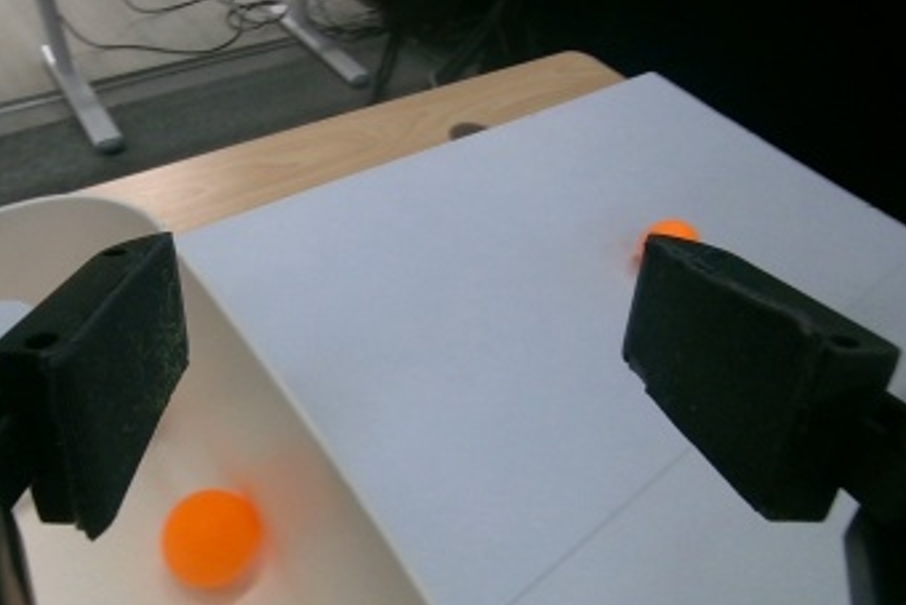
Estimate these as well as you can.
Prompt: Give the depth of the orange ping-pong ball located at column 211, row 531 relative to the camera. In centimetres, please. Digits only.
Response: 25.3

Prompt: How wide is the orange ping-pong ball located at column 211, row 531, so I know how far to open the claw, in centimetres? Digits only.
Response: 4.2

